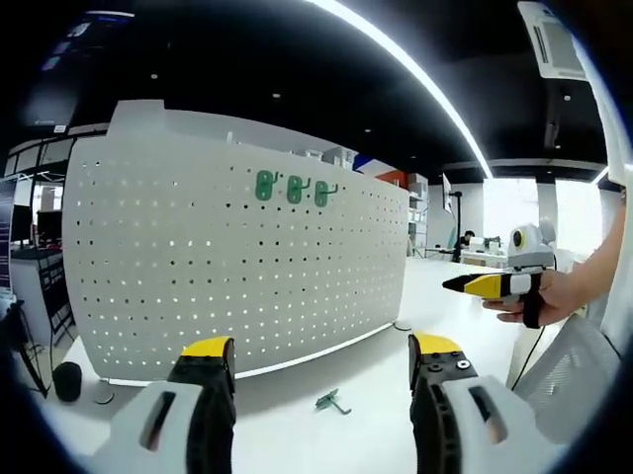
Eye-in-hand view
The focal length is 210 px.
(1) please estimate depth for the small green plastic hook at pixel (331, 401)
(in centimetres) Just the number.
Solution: 24.4
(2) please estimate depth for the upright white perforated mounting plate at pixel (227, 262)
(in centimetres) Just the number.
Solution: 26.8
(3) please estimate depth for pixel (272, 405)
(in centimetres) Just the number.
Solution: 23.0
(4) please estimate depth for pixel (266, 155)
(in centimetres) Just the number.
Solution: 28.4
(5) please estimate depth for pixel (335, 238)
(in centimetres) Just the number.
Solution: 37.6
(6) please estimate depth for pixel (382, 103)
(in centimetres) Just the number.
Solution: 237.1
